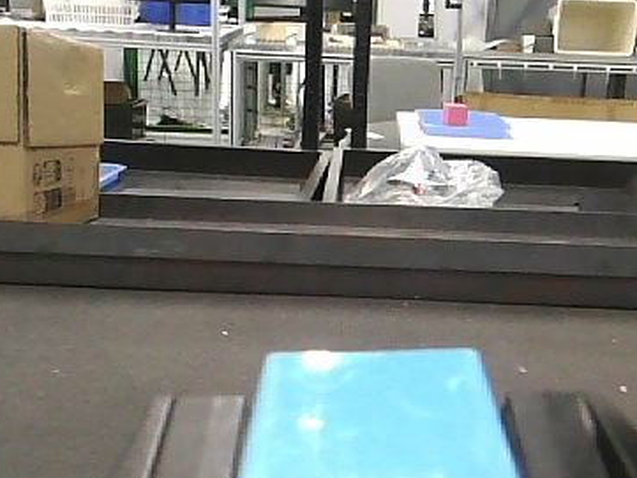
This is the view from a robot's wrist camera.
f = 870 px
Quick check: how far is pixel (20, 214) from the light blue block at (376, 455)? Measure in centimetres.
Answer:
Roughly 99.9 centimeters
From the camera's point of view, is the light blue block at (376, 455) more than 6 centimeters away? Return a boolean.
Answer:
True
ok so pixel (475, 404) and pixel (417, 164), which one is further away from the camera in this shot
Answer:
Pixel (417, 164)
So which is further, pixel (279, 235) or pixel (509, 203)?
Answer:
Pixel (509, 203)
If I drew a straight line from pixel (475, 404) to pixel (590, 441), how long would it be? Measure in centimetres.
Answer:
Roughly 1.3 centimeters
What's the depth of pixel (590, 441) in this frame? Measure in centimetres.
Answer:
Roughly 9.6 centimeters
How far is pixel (94, 226) from me, looking through this camera? Measure in centimetres.
Answer:
Roughly 99.5 centimeters
